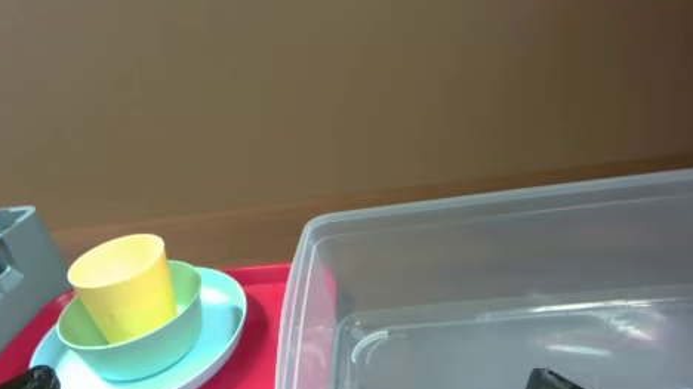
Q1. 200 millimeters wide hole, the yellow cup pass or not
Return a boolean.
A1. True

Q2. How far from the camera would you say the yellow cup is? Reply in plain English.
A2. About 354 millimeters.

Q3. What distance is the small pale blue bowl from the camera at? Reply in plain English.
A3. 352 millimeters, roughly.

